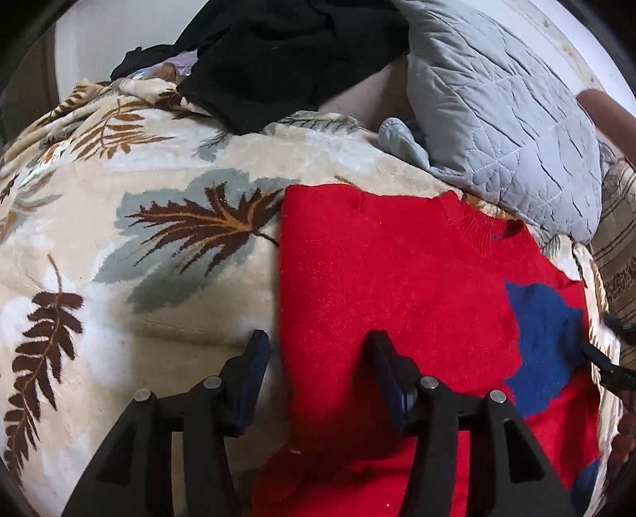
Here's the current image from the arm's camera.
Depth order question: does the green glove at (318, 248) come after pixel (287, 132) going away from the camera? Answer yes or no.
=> The camera can't see the green glove from here.
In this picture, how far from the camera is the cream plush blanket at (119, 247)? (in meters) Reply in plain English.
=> The range from the camera to the cream plush blanket at (119, 247) is 0.112 m.
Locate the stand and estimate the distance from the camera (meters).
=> No stand in view, so I can't say.
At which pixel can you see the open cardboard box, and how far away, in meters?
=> I can't spot any open cardboard box.
